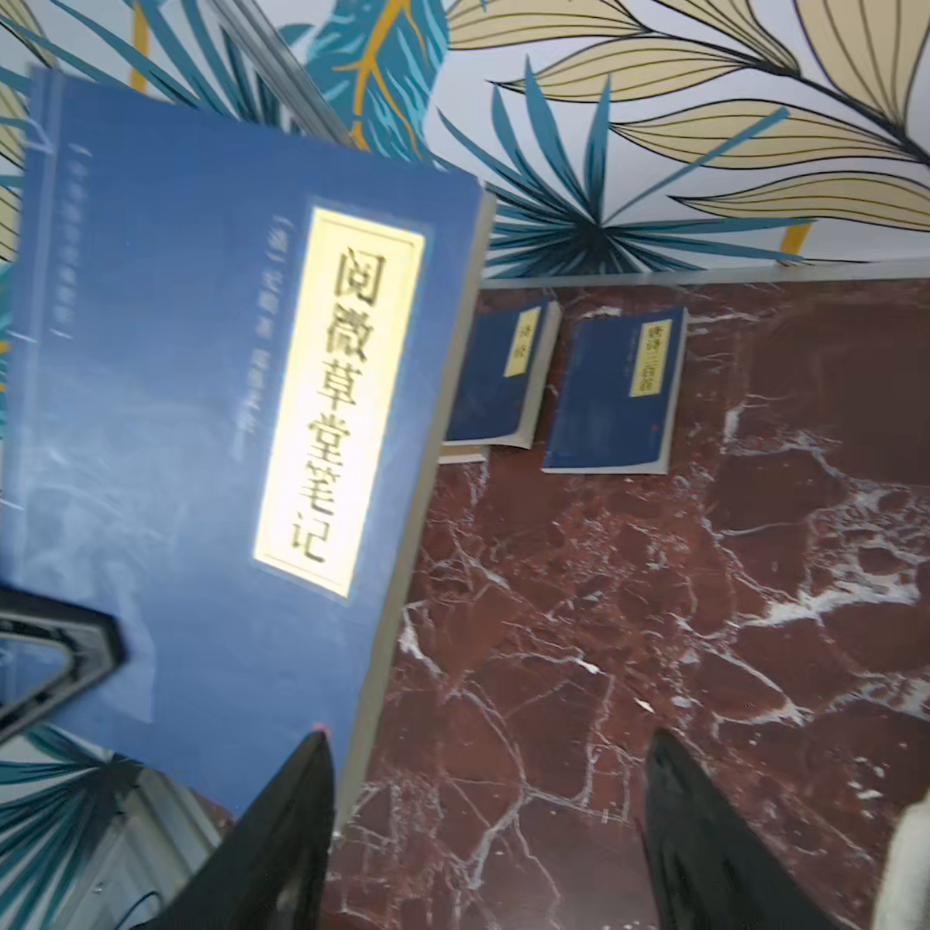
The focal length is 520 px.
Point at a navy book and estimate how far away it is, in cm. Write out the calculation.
Location: (228, 418)
Edge pixels: (124, 754), (268, 129)
Size in the image = √((268 - 124)² + (754 - 129)²) = 641 px
Real size ≈ 18.5 cm
Distance from the camera = focal length × real size / size in the image = 520 × 18.5 / 641 = 15.0 cm
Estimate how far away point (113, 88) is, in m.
0.137
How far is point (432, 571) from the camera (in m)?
0.582
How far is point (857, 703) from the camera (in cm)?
34.9
